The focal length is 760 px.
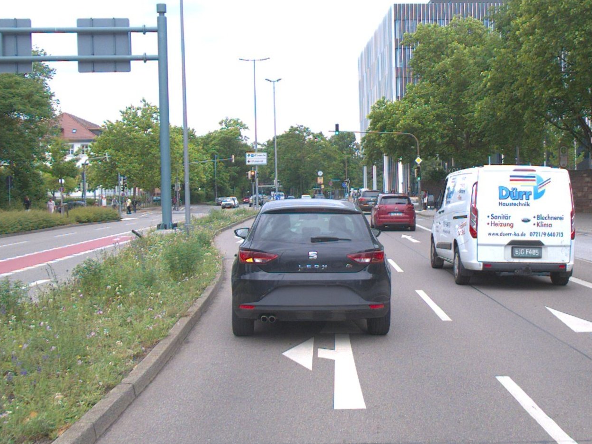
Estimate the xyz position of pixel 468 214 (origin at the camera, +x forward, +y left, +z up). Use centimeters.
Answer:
(1261, -288, 13)

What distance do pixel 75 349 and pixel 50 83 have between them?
64584mm

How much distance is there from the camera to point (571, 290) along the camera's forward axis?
40.4ft

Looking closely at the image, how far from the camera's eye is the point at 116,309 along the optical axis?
936cm

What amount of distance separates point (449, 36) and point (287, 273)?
61174mm

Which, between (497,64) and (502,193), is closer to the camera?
(502,193)

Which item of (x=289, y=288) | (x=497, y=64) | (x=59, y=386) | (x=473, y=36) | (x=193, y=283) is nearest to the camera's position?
(x=59, y=386)

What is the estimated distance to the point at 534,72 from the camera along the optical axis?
110 ft

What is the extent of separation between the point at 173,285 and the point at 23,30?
18.0 metres

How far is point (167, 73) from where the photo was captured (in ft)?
86.5

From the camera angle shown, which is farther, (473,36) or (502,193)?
(473,36)

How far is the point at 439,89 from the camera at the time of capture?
210 feet

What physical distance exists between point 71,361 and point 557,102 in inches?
1493

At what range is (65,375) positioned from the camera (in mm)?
6303

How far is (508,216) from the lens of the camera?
11855mm

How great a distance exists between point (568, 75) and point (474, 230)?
28708 millimetres

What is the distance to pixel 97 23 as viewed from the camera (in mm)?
26447

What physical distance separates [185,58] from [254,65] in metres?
33.2

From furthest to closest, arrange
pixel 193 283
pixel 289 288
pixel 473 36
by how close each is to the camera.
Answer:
pixel 473 36 → pixel 193 283 → pixel 289 288

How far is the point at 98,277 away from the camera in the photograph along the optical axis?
1146 centimetres

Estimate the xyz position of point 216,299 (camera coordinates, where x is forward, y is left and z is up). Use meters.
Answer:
(11.38, 1.17, -1.08)

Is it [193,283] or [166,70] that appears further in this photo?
[166,70]

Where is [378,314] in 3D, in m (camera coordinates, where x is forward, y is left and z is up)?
(7.43, -0.80, -0.86)
